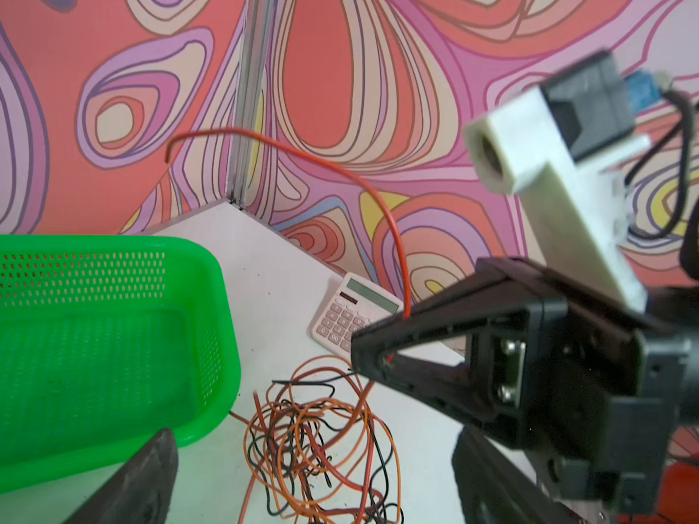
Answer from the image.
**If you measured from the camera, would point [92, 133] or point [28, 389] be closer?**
Point [28, 389].

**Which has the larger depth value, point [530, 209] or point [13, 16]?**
Point [13, 16].

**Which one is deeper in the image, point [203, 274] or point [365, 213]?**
Point [365, 213].

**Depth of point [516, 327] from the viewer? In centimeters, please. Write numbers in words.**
Fourteen centimetres.

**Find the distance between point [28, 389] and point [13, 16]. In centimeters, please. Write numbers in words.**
Thirty-eight centimetres.

